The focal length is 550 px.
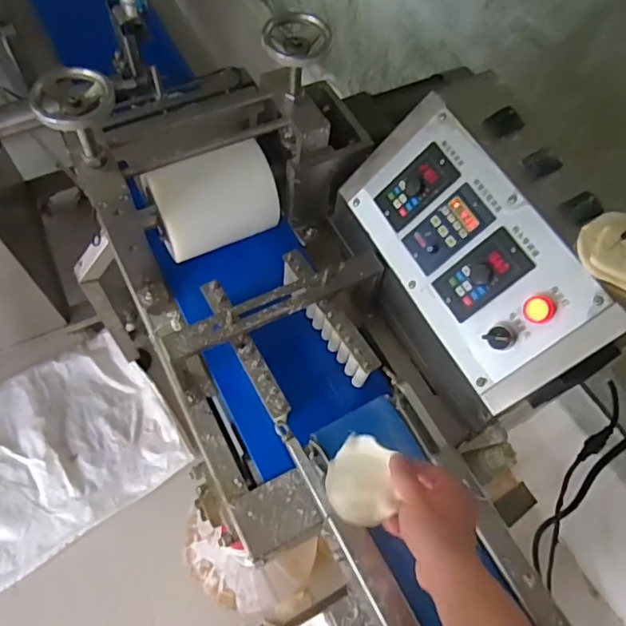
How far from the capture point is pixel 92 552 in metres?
1.328

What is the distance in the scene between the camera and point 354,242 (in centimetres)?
73.9

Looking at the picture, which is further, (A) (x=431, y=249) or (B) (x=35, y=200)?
(B) (x=35, y=200)

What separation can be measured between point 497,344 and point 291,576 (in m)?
0.635

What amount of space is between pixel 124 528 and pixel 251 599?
1.739ft

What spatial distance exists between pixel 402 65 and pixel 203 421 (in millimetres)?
876

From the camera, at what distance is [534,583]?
0.568 meters

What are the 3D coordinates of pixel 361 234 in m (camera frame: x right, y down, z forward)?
(0.063, -0.102, 0.711)

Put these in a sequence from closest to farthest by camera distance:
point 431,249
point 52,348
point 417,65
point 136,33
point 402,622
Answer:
point 402,622
point 431,249
point 136,33
point 417,65
point 52,348

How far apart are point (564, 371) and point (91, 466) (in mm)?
1218

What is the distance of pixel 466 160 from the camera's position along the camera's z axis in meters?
0.617

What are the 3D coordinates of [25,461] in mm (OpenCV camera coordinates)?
(-735, 379, 1403)

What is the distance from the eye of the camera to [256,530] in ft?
2.039

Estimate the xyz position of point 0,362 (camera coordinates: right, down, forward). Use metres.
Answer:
(-0.822, 0.129, 1.441)

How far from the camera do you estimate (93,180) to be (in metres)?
0.601

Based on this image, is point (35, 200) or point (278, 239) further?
point (35, 200)

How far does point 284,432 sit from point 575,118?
63.7 centimetres

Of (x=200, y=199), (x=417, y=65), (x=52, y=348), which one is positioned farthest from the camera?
(x=52, y=348)

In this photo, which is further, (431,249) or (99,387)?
(99,387)

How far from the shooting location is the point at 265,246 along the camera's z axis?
79.0cm

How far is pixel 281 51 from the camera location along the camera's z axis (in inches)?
23.14

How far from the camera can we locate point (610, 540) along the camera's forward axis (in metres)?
1.169

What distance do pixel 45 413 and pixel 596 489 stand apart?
134.1 centimetres
